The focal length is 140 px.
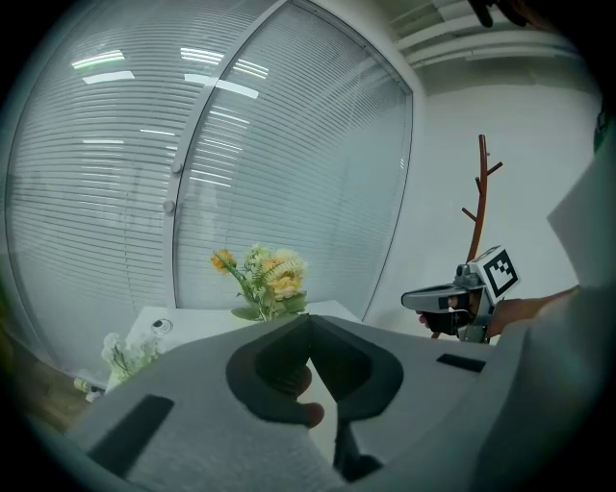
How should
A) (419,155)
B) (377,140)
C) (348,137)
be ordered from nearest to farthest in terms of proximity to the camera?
1. (348,137)
2. (377,140)
3. (419,155)

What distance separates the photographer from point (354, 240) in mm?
709

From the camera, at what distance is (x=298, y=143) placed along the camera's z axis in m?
0.457

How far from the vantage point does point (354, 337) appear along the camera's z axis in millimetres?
70

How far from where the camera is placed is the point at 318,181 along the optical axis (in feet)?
1.741

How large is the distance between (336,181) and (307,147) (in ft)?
0.587

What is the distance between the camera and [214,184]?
0.367 meters

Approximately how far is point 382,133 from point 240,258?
3.107ft

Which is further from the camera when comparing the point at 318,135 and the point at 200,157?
the point at 318,135

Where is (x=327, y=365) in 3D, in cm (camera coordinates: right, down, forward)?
(1.3, 8.2, 8.1)

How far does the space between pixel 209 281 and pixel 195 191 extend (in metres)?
0.287

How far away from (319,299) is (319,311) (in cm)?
9.3

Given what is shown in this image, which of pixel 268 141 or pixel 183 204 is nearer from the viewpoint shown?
pixel 183 204

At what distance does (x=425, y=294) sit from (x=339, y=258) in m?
0.501

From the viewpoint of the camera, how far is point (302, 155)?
475 millimetres

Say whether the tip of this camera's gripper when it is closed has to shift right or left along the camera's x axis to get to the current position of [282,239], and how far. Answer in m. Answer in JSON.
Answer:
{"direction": "left", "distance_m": 0.104}

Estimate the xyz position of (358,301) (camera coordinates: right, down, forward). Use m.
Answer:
(0.318, 0.366, 0.870)

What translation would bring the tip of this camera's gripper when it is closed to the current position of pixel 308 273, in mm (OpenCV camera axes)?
(-10, 71, 503)

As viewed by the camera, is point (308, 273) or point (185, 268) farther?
point (308, 273)

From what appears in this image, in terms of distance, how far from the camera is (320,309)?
1.994ft

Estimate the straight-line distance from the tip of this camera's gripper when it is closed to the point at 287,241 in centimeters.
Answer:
43.4

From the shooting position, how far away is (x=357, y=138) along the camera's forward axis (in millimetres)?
573

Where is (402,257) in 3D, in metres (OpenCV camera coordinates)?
(0.602, 0.082, 0.837)

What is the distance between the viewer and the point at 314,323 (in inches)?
3.74

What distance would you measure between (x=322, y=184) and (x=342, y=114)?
34.9cm

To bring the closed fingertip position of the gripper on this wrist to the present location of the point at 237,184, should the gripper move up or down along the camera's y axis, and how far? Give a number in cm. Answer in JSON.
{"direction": "up", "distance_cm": 23.9}

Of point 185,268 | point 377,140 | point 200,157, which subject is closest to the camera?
point 200,157
